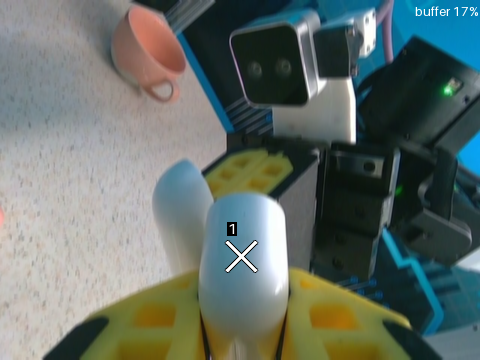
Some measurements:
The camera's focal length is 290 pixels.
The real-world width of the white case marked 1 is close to 0.020 m.
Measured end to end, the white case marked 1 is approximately 0.032 m.
